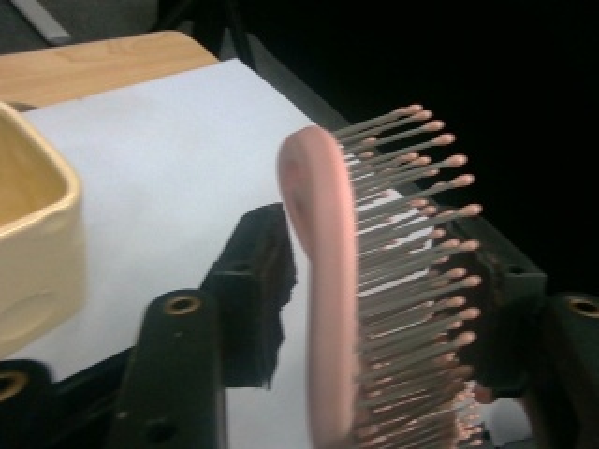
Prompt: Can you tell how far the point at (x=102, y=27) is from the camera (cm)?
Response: 146.2 cm

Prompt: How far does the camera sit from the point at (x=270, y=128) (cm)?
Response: 44.3 cm

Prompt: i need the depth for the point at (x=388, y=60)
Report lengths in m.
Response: 1.045 m

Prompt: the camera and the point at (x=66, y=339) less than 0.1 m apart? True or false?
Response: false

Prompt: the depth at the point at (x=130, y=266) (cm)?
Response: 29.1 cm

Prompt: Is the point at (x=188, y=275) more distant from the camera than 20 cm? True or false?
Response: true

